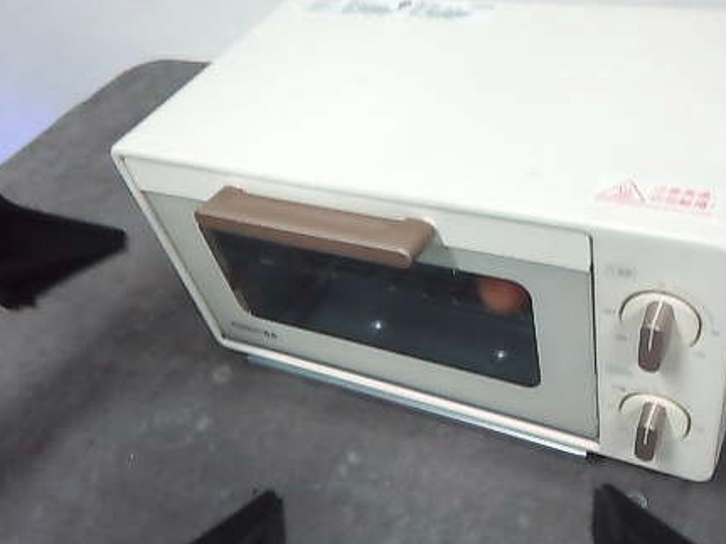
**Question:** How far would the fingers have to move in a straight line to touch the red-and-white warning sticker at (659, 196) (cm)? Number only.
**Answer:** 25.0

